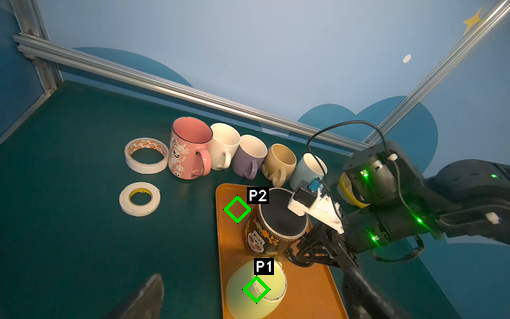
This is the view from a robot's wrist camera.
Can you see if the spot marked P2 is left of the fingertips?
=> yes
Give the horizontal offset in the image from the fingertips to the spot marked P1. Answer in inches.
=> 0.3 to the right
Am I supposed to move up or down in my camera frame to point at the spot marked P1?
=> down
